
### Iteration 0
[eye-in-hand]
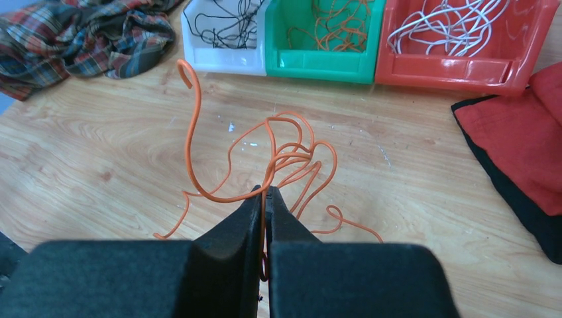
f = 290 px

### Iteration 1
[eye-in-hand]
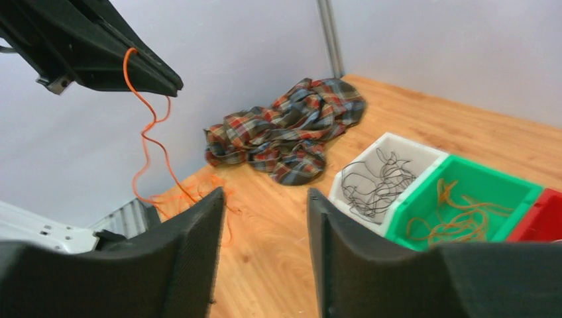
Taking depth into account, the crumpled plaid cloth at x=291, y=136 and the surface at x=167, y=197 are 0.36 m apart.
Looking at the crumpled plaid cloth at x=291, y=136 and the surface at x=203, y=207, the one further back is the crumpled plaid cloth at x=291, y=136.
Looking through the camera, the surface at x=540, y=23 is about 0.46 m away.

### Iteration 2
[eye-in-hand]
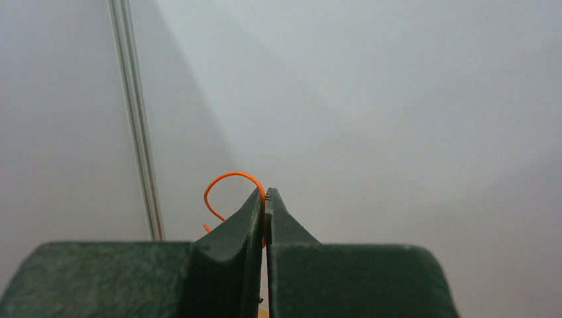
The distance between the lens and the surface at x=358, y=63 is 0.45 m.
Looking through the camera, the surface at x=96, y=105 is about 0.66 m away.
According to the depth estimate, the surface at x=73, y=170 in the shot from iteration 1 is 0.67 m from the camera.
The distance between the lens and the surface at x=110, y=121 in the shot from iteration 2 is 0.70 m.
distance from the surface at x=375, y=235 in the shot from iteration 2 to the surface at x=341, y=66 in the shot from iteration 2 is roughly 0.31 m
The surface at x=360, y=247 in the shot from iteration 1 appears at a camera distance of 0.07 m.
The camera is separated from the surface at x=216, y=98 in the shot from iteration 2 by 0.62 m.
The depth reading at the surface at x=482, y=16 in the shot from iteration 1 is 0.52 m.
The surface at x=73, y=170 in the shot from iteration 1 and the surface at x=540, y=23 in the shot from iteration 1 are 0.96 m apart.
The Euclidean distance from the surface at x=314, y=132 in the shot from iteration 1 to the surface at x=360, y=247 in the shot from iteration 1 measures 0.59 m.
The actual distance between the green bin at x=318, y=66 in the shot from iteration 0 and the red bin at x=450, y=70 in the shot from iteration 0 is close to 0.12 m.
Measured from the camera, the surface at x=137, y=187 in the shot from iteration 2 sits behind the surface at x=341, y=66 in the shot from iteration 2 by 0.34 m.
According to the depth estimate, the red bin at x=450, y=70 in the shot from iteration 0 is 0.25 m from the camera.
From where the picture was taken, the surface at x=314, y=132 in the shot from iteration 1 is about 0.65 m away.
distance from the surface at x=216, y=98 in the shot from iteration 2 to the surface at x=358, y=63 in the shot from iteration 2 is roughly 0.31 m
